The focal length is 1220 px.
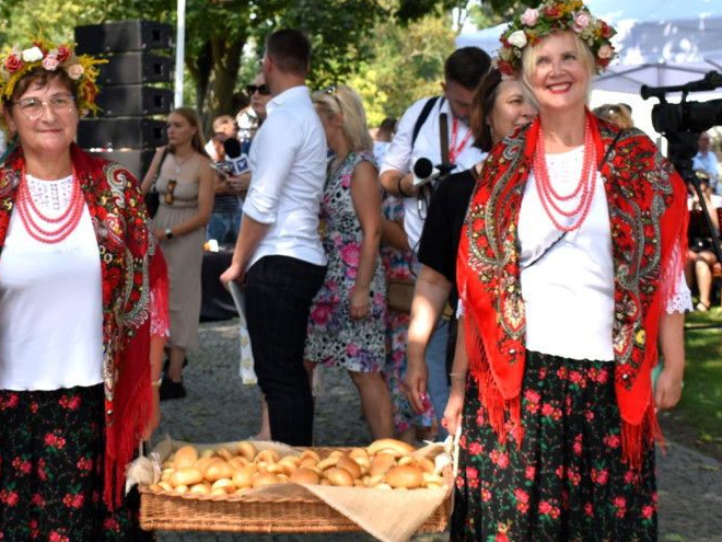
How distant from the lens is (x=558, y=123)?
3.65 meters

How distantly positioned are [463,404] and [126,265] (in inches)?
44.9

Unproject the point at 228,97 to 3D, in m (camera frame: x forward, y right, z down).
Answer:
(29.16, -3.19, -4.15)

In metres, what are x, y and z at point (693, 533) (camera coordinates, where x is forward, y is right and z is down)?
(5.84, 1.55, 1.23)

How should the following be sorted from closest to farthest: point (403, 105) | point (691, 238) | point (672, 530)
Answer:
1. point (672, 530)
2. point (691, 238)
3. point (403, 105)

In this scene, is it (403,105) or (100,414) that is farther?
(403,105)

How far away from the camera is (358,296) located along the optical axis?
6207mm

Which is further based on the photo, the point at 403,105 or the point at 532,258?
the point at 403,105

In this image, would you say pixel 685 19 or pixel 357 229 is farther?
pixel 685 19

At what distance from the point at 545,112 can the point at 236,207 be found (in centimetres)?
1070

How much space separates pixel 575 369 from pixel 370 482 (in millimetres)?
795

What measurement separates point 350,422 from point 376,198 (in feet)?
7.87

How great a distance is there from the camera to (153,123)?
39.3ft

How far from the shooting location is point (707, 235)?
1268 centimetres

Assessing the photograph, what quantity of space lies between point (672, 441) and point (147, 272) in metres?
5.07

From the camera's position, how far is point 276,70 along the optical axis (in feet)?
18.8

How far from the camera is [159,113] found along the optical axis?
39.0 ft

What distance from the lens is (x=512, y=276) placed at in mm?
3575

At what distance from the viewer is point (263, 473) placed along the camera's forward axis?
156 inches

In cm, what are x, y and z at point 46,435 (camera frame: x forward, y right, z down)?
(353, -92, 48)

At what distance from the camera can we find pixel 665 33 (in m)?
12.6

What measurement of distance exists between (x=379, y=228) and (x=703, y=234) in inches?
286

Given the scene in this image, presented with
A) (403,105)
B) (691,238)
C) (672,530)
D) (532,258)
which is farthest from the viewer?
(403,105)
